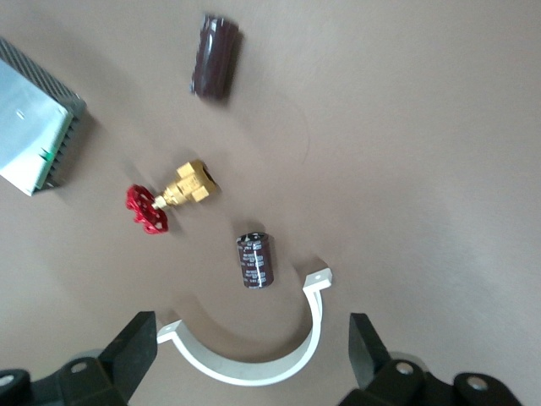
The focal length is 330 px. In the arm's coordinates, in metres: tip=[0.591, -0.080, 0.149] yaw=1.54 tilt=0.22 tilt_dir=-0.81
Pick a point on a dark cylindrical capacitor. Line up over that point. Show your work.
Dark cylindrical capacitor: at (254, 245)
Going straight down, the gripper lands at: (288, 231)
Gap right in the picture ≈ -0.028 m
Gap up in the picture ≈ -0.006 m
Picture right, in the arm's axes = (cos(yaw), sin(yaw)) = (cos(1.54), sin(1.54)) = (0.031, 1.000)
Picture up, in the arm's axes = (-sin(yaw), cos(yaw)) = (-1.000, 0.031)
Move = gap right * picture right + gap up * picture up = -0.028 * (0.031, 1.000) + (-0.006) * (-1.000, 0.031) = (0.005, -0.028) m
Target = tip + move = (0.591, -0.080) + (0.005, -0.028) = (0.596, -0.108) m
Length of the move = sqrt(0.005^2 + (-0.028)^2) = 0.028 m
Already lined up (within 0.02 m)? 0.028 >= 0.02, so no
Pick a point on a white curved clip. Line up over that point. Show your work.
White curved clip: at (245, 374)
Going straight down, the gripper lands at: (288, 231)
Gap right in the picture ≈ -0.046 m
Gap up in the picture ≈ -0.157 m
Picture right, in the arm's axes = (cos(yaw), sin(yaw)) = (cos(1.54), sin(1.54)) = (0.031, 1.000)
Picture up, in the arm's axes = (-sin(yaw), cos(yaw)) = (-1.000, 0.031)
Move = gap right * picture right + gap up * picture up = -0.046 * (0.031, 1.000) + (-0.157) * (-1.000, 0.031) = (0.156, -0.051) m
Target = tip + move = (0.591, -0.080) + (0.156, -0.051) = (0.747, -0.131) m
Length of the move = sqrt(0.156^2 + (-0.051)^2) = 0.164 m
Already lined up (within 0.02 m)? 0.164 >= 0.02, so no
